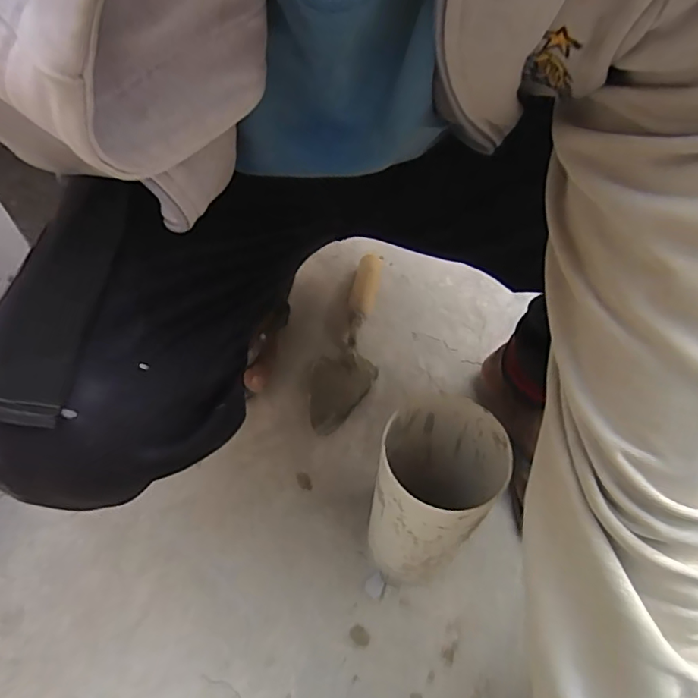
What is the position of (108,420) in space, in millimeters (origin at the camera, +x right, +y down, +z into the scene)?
(-113, 34, 246)

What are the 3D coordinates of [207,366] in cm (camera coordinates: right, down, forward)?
(-8.2, 1.0, 30.4)

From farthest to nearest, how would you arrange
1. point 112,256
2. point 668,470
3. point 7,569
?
point 7,569 > point 112,256 > point 668,470

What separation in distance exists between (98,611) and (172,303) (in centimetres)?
39.1

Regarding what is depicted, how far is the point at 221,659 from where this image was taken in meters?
0.49

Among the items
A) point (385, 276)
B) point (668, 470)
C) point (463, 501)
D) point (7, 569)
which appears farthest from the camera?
point (385, 276)

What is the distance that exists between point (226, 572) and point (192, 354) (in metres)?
0.33

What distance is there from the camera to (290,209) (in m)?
0.39

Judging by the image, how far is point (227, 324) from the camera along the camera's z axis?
32.6 centimetres

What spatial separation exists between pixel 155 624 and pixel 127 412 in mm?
358

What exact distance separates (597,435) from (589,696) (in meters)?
0.14

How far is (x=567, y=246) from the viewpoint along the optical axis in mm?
213

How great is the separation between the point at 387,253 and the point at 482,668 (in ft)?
1.81

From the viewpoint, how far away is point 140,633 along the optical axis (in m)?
0.50

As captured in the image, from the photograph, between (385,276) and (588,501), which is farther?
(385,276)

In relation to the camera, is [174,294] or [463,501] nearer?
[174,294]

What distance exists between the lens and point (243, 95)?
0.20 metres

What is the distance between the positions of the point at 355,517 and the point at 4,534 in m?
0.38

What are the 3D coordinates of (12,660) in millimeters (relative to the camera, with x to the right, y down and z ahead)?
(-314, 291, 488)

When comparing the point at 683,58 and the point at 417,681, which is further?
the point at 417,681

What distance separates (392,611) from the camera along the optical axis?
1.679 ft

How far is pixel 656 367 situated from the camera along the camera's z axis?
18.7 centimetres

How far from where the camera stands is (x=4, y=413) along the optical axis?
0.23 metres
